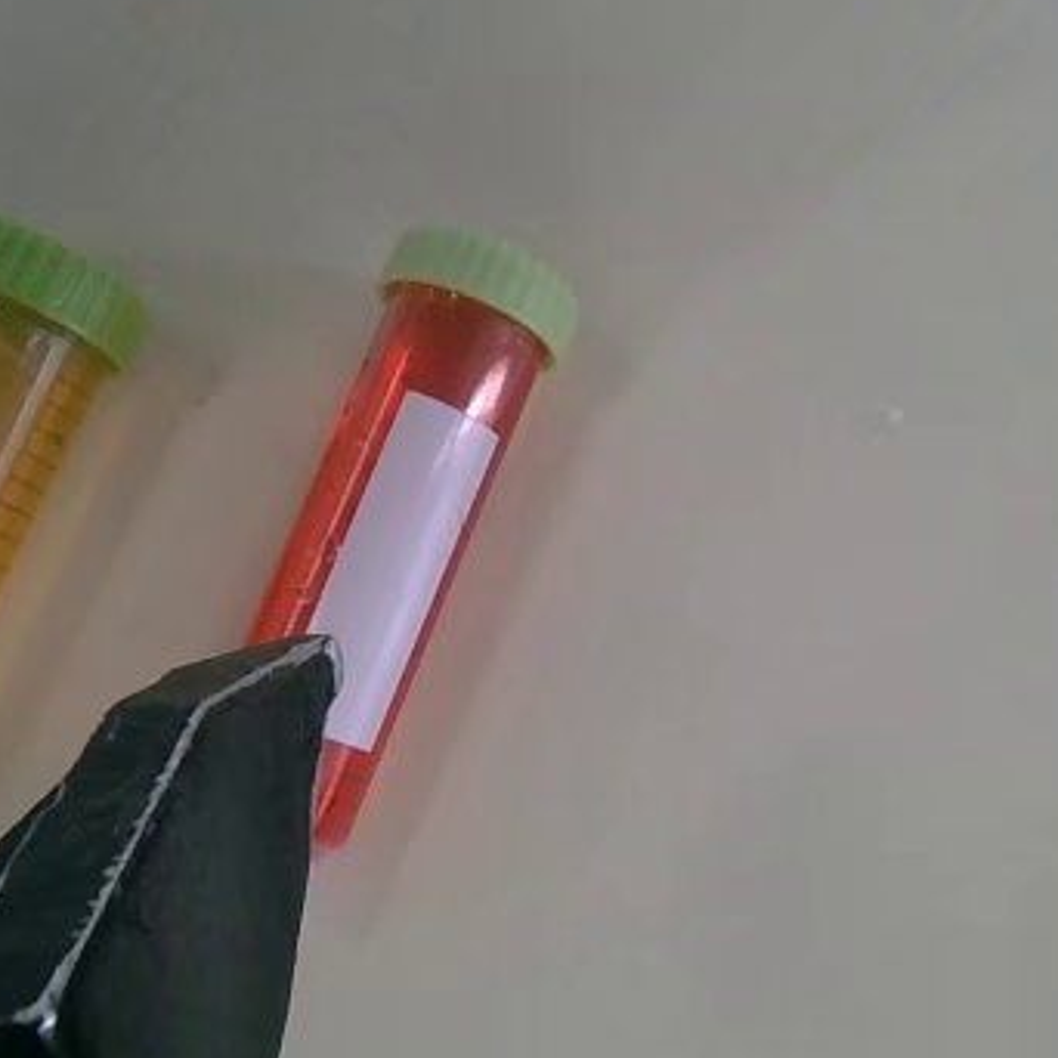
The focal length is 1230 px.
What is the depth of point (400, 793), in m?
0.209
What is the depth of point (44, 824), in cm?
6.6
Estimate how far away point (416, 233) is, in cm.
21.1
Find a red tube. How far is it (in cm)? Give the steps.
Pixel: (431, 406)
Opposite edges: (304, 505), (454, 571)
Size in the image = sqrt((454 - 304)**2 + (571 - 505)**2) = 164 px
Actual size ~ 2.7 cm
Distance = focal length * actual size / size in the image = 1230 * 2.7 / 164 = 20.2 cm
